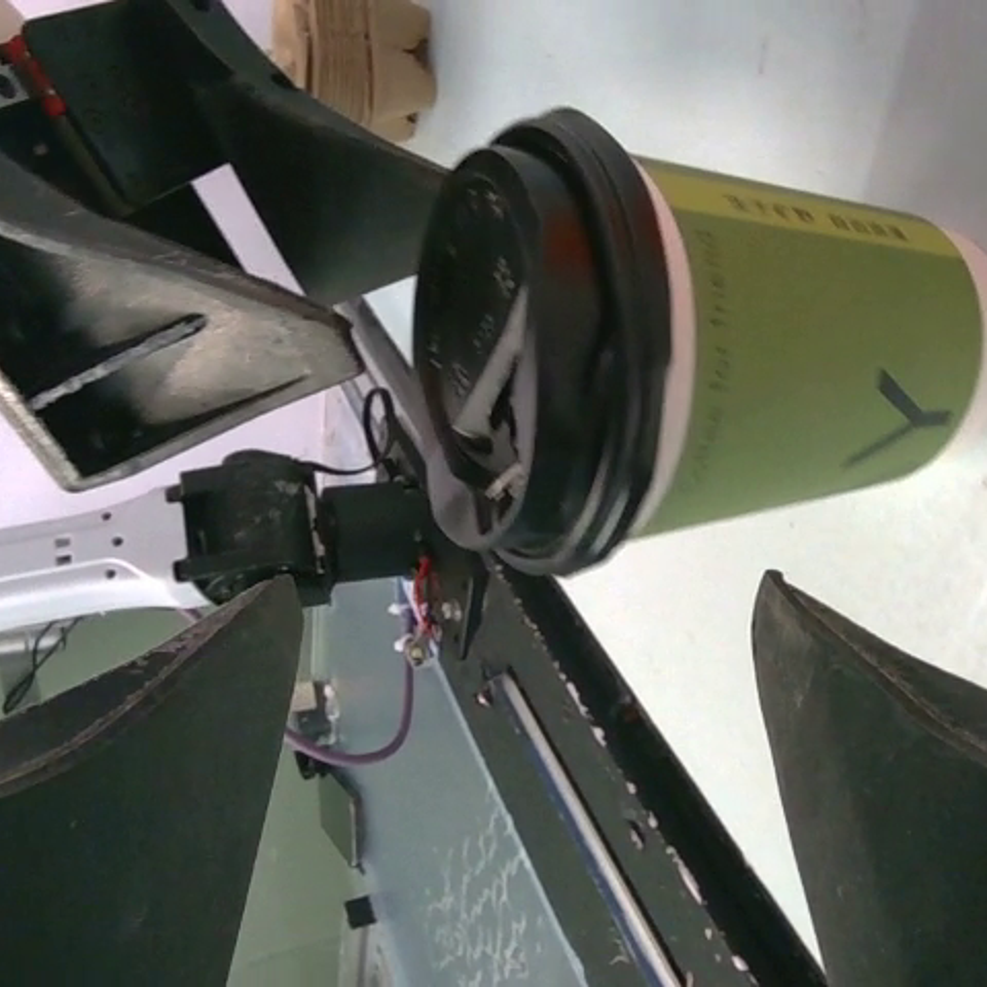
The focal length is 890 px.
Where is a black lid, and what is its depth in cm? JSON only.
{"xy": [541, 344], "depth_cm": 14.4}
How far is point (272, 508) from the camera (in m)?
0.518
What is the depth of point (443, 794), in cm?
61.1
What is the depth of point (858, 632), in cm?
11.6
